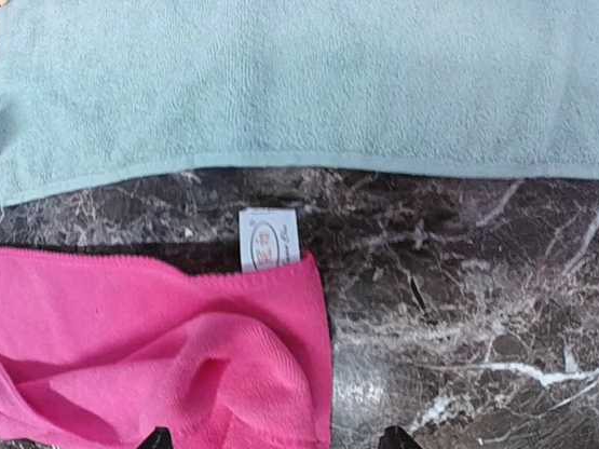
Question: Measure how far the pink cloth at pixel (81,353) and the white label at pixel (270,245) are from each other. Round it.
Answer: 14 cm

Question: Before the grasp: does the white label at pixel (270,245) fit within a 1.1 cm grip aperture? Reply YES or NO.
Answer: NO

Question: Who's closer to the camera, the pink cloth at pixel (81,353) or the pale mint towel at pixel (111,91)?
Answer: The pale mint towel

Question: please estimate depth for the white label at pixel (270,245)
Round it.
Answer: 16 cm

